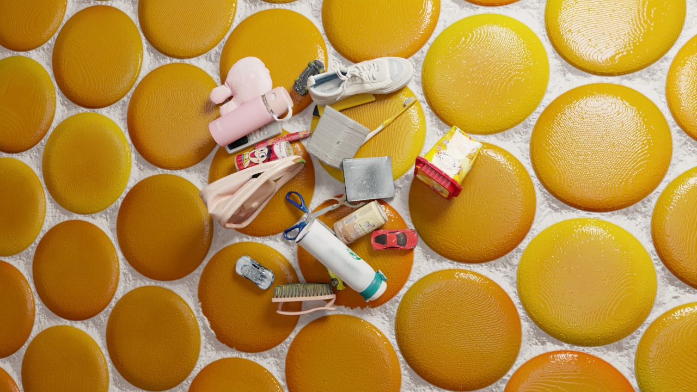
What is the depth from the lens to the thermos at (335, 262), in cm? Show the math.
Edge pixels: (302, 227), (382, 293)
Physical span parallel to the image plane ≈ 23.1 cm
Apparent span = √((382 - 302)² + (293 - 227)²) = 104 px
Focal length ≈ 500 px
Depth = focal length × physical span / apparent span = 500 × 23.1 / 104 = 111.1 cm
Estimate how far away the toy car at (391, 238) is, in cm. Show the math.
Edge pixels: (371, 239), (417, 239)
Physical span parallel to the image plane ≈ 10.6 cm
Apparent span = 417 - 371 = 46 px
Depth = focal length × physical span / apparent span = 500 × 10.6 / 46 = 115.2 cm
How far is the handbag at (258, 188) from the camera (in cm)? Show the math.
Edge pixels: (208, 212), (304, 163)
Physical span parallel to the image plane ≈ 24.4 cm
Apparent span = √((304 - 208)² + (212 - 163)²) = 108 px
Depth = focal length × physical span / apparent span = 500 × 24.4 / 108 = 113.0 cm
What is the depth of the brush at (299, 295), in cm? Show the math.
Edge pixels: (271, 299), (335, 299)
Physical span parallel to the image plane ≈ 14.8 cm
Apparent span = 335 - 271 = 64 px
Depth = focal length × physical span / apparent span = 500 × 14.8 / 64 = 115.6 cm
